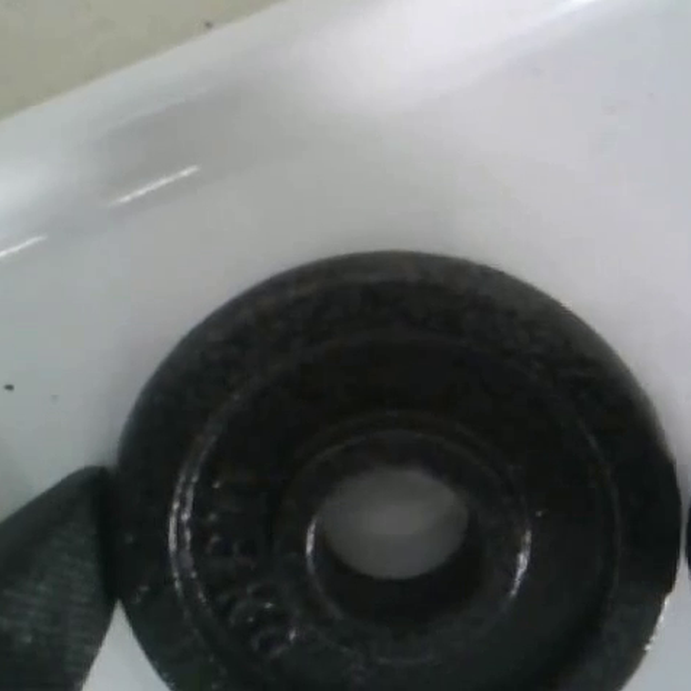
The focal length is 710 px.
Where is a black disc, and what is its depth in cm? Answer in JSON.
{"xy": [353, 366], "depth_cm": 10.1}
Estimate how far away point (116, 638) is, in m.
0.118
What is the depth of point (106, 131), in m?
0.106
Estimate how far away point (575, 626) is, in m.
0.104
